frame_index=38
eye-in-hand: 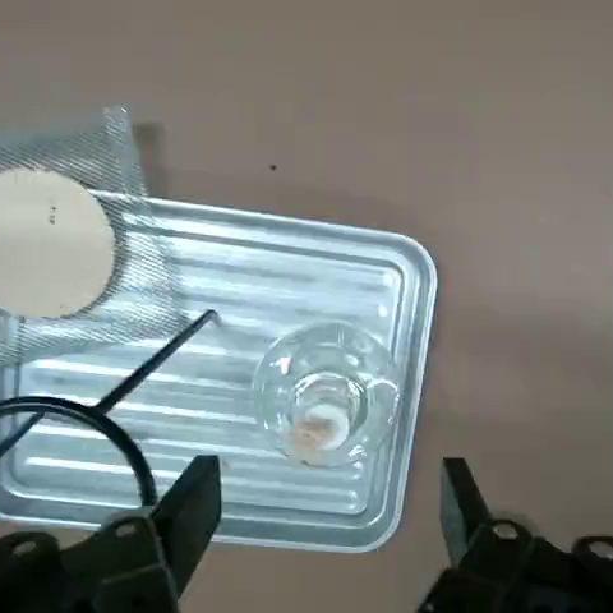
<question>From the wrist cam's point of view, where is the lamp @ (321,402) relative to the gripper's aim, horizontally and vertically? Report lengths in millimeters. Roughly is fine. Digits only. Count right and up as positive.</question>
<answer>[-10, 2]</answer>
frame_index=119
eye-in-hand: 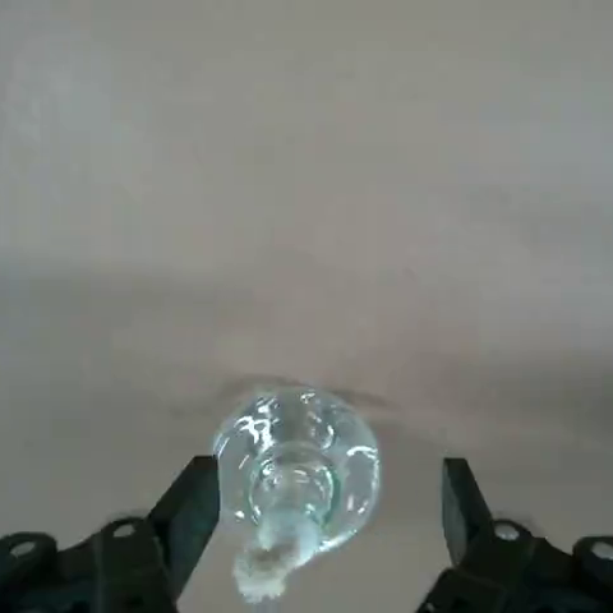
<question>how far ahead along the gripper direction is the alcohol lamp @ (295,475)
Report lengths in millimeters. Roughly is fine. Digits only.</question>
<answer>47</answer>
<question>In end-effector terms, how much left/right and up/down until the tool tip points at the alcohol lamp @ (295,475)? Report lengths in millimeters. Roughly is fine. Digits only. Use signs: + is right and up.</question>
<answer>[-19, -23]</answer>
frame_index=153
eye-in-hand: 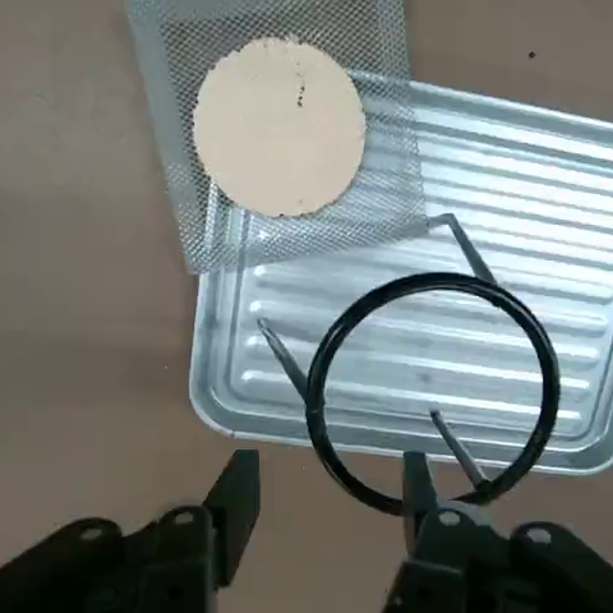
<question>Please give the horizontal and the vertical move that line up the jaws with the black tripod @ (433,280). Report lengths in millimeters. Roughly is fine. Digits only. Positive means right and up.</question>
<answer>[31, 61]</answer>
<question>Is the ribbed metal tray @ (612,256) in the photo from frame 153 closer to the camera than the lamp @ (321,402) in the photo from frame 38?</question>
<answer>no</answer>
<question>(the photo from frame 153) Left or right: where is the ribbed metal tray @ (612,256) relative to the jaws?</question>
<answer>right</answer>
